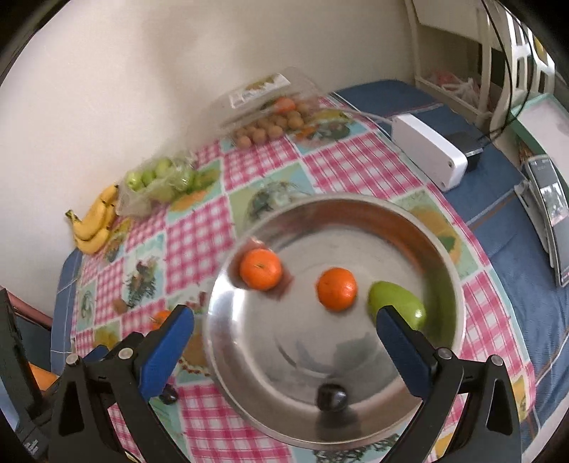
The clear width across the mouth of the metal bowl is 215 millimetres.
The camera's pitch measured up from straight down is 36°.
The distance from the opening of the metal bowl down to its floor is 32 millimetres.
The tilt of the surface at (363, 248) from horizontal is 11°.
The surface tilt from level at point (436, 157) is 83°.
